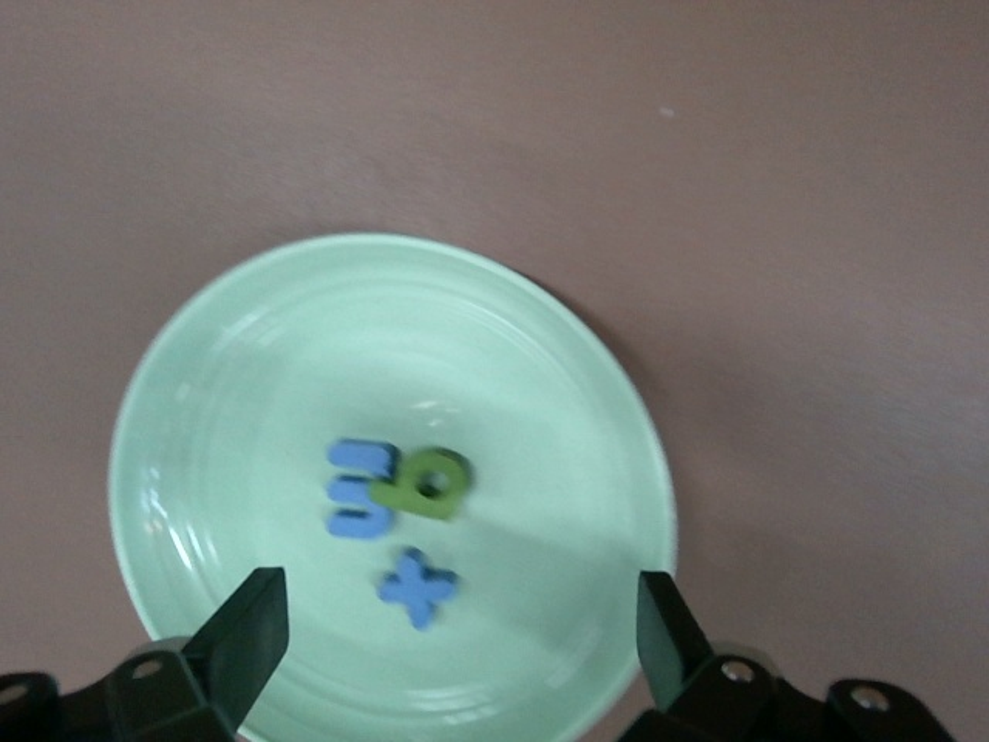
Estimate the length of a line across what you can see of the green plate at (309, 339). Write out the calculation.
Physical size ≈ 19.7 cm
Edge pixels: (108, 488), (672, 488)
Size in pixels = 672 − 108 = 564 px
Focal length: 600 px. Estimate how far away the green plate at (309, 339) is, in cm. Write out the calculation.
Distance = focal length × physical size ÷ size in pixels = 600 × 19.7 ÷ 564 = 21.0 cm
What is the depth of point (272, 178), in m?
0.22
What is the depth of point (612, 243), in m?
0.21
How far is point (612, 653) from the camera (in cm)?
20.7
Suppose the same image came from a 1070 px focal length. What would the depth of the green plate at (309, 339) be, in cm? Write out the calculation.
Distance = focal length × physical size ÷ size in pixels = 1070 × 19.7 ÷ 564 = 37.4 cm
